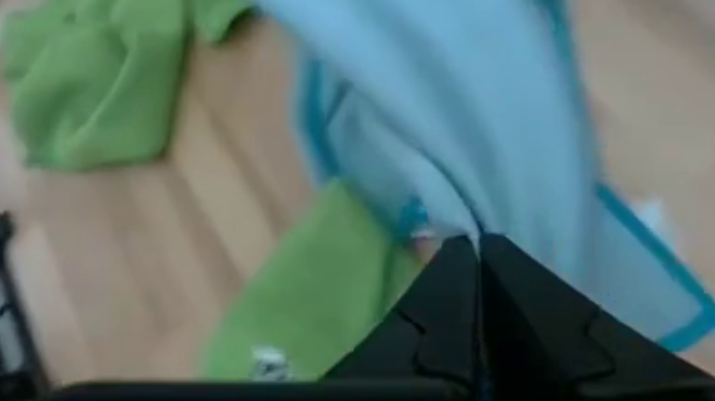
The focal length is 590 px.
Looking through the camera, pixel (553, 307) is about 7.4 cm away.
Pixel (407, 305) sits 7.6 cm from the camera.
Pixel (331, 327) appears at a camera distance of 34.4 cm.
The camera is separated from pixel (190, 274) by 42.4 cm.
